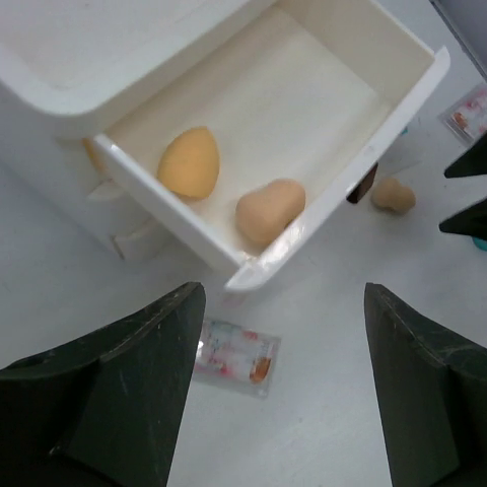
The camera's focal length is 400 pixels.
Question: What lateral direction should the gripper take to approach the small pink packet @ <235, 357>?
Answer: left

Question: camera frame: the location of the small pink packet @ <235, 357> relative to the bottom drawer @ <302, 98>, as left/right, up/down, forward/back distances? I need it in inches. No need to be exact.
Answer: left 3 inches, then down 10 inches, then forward 2 inches

